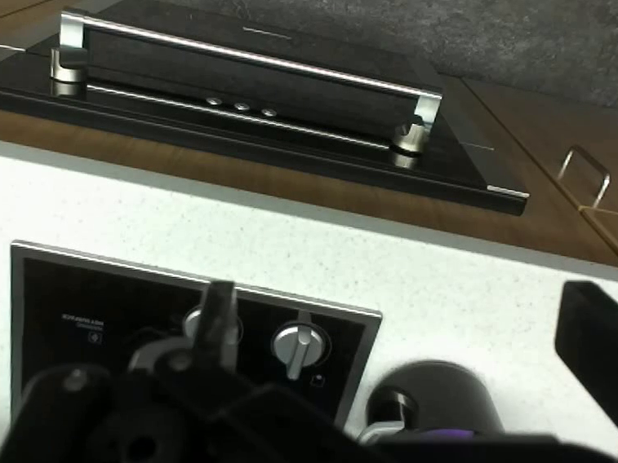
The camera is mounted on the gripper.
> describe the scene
It's a tilted view down over a kitchen counter, with a black cooktop on the left and a dark rounded object near the bottom. Past the counter's edge are a black oven front and brown wood-look cabinets. Dark gripper parts block some of the lower view.
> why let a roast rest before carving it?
Resting lets the juices settle back into the meat, so less runs out when you cut it.
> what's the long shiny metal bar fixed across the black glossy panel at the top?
It's the oven door handle.
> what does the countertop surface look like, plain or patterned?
It's white with fine speckles all over.
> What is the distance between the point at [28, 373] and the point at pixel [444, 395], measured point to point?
Approximately 36.1 cm.
